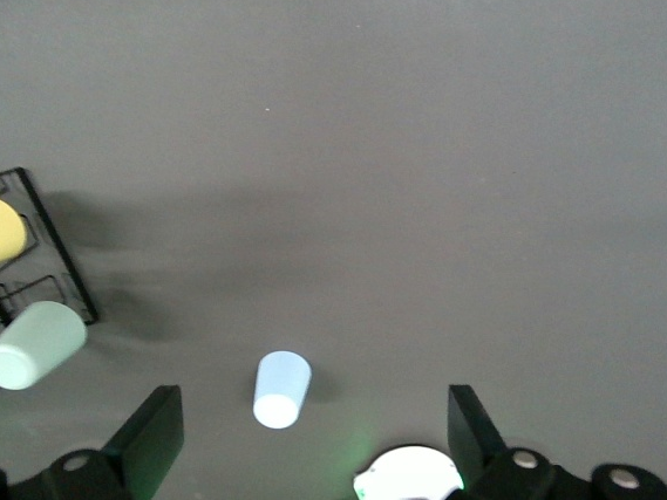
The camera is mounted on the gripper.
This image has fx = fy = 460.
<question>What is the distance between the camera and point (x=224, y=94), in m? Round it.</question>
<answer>Maybe 0.51 m.</answer>
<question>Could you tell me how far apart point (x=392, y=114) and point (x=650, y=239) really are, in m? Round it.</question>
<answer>Somewhere around 0.37 m.</answer>
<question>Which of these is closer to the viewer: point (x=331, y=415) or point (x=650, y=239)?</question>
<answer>Point (x=650, y=239) is nearer.</answer>
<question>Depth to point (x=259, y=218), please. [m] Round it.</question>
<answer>Point (x=259, y=218) sits about 0.58 m away.</answer>
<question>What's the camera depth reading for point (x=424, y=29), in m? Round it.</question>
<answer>Approximately 0.48 m.</answer>
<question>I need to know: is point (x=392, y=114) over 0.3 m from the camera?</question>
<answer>yes</answer>
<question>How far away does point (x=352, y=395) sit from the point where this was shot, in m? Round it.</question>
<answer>Depth: 0.69 m.</answer>
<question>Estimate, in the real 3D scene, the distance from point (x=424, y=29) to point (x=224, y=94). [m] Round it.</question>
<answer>~0.23 m</answer>
